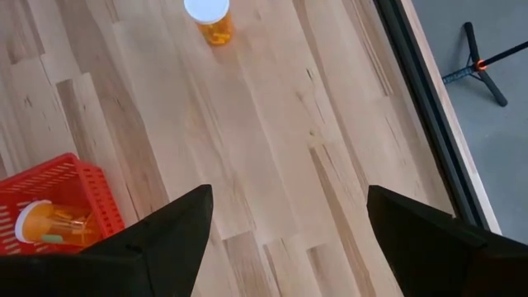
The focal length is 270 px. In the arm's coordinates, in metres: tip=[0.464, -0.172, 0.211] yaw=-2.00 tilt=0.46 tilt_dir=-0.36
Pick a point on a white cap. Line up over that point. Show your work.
White cap: pixel (19, 226)
Spot straight below the gripper: (283, 182)
Error right in the picture ≈ -0.272 m
Error up in the picture ≈ -0.044 m
Picture right, in the arm's axes = (cos(yaw), sin(yaw)) = (cos(-2.00), sin(-2.00)) = (-0.416, -0.909)
Picture up, in the arm's axes = (-sin(yaw), cos(yaw)) = (0.909, -0.416)
Move = error right × picture right + error up × picture up = -0.272 × (-0.416, -0.909) + (-0.044) × (0.909, -0.416) = (0.073, 0.266) m
New position = tip + move = (0.464, -0.172) + (0.073, 0.266) = (0.537, 0.094) m
Distance to move = √(0.073² + 0.266²) = 0.276 m
Lined up before the move (within 0.02 m)? 0.276 ≥ 0.02, so no
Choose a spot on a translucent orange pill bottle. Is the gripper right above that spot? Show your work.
Translucent orange pill bottle: pixel (54, 223)
Spot straight below the gripper: (283, 182)
Error right in the picture ≈ -0.246 m
Error up in the picture ≈ -0.043 m
Picture right, in the arm's axes = (cos(yaw), sin(yaw)) = (cos(-2.00), sin(-2.00)) = (-0.416, -0.909)
Picture up, in the arm's axes = (-sin(yaw), cos(yaw)) = (0.909, -0.416)
Move = error right × picture right + error up × picture up = -0.246 × (-0.416, -0.909) + (-0.043) × (0.909, -0.416) = (0.063, 0.242) m
New position = tip + move = (0.464, -0.172) + (0.063, 0.242) = (0.527, 0.070) m
Distance to move = √(0.063² + 0.242²) = 0.250 m
Lined up (within 0.02 m)? 0.250 ≥ 0.02, so no
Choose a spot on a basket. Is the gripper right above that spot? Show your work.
Basket: pixel (67, 181)
Spot straight below the gripper: (283, 182)
Error right in the picture ≈ -0.258 m
Error up in the picture ≈ 0.001 m
Picture right, in the arm's axes = (cos(yaw), sin(yaw)) = (cos(-2.00), sin(-2.00)) = (-0.416, -0.909)
Picture up, in the arm's axes = (-sin(yaw), cos(yaw)) = (0.909, -0.416)
Move = error right × picture right + error up × picture up = -0.258 × (-0.416, -0.909) + 0.001 × (0.909, -0.416) = (0.108, 0.234) m
New position = tip + move = (0.464, -0.172) + (0.108, 0.234) = (0.572, 0.062) m
Distance to move = √(0.108² + 0.234²) = 0.258 m
Lined up (within 0.02 m)? 0.258 ≥ 0.02, so no
